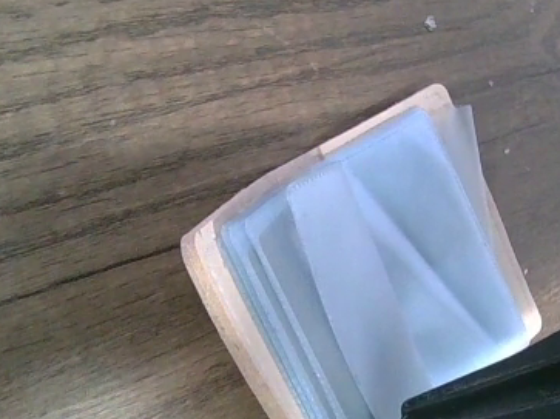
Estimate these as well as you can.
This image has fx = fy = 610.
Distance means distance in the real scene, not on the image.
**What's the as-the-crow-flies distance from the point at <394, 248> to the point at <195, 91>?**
Close to 77 mm.

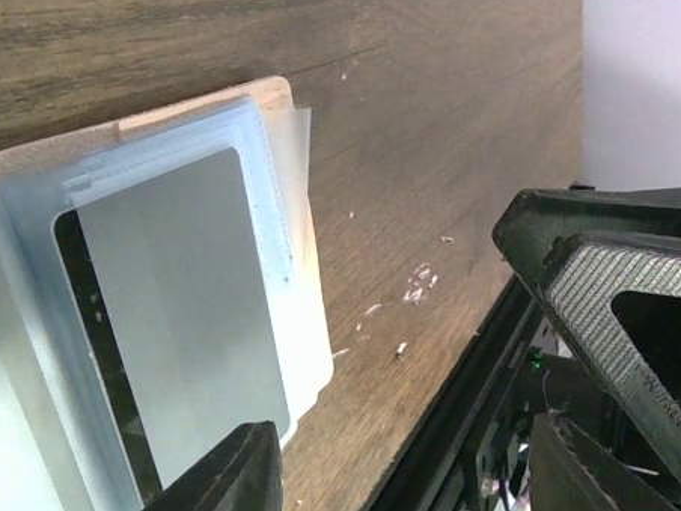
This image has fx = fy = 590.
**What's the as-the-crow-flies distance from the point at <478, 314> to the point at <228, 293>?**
Close to 230 mm.

